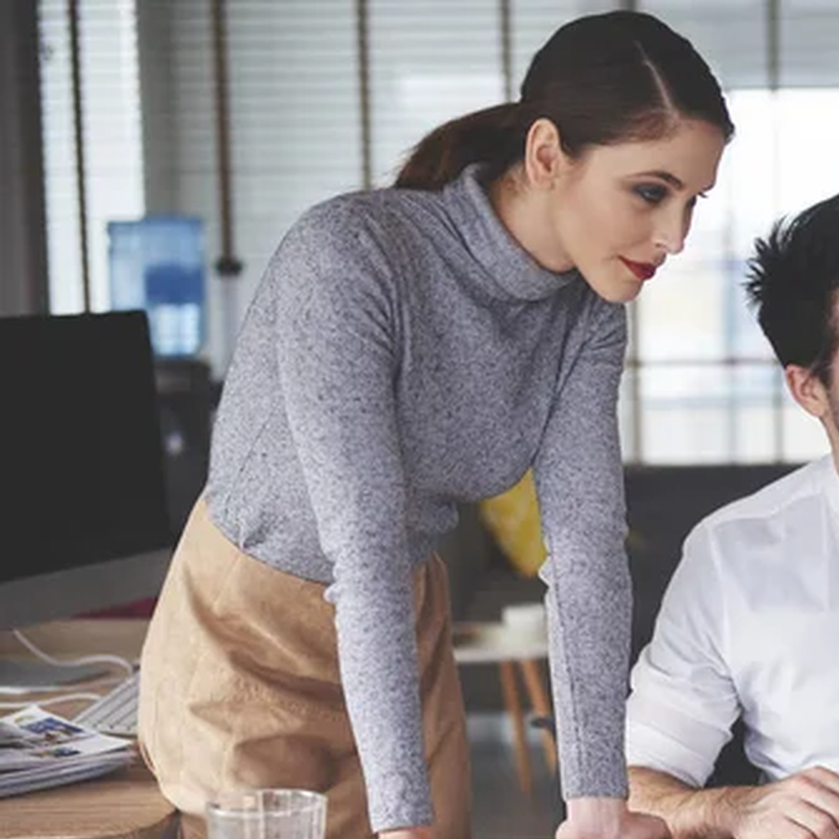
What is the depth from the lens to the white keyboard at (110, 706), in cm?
287.0
